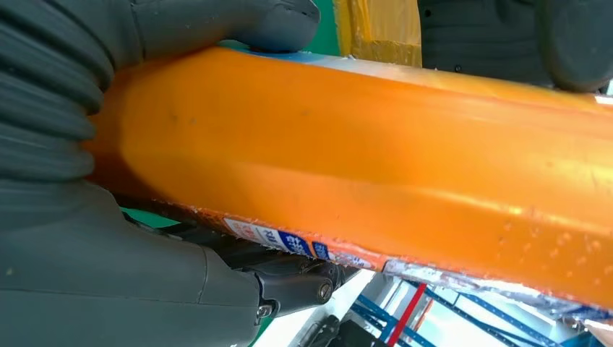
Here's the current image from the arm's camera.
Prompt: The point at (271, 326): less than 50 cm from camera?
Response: No.

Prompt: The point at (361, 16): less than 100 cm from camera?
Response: Yes.

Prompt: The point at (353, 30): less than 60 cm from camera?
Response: Yes.

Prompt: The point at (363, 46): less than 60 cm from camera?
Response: Yes.

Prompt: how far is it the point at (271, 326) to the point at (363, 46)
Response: 58.4 cm.

